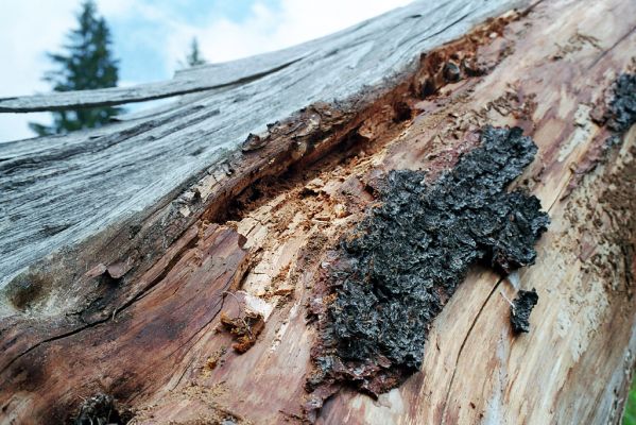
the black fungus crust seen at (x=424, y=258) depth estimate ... 0.56 metres
